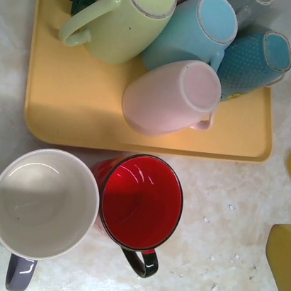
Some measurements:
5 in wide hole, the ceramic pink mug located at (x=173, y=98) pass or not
Yes.
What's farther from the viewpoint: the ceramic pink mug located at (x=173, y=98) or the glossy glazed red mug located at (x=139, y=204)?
The glossy glazed red mug.
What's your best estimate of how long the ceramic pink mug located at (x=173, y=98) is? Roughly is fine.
About 5 in.
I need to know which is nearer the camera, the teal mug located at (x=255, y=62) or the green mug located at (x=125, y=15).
The green mug.
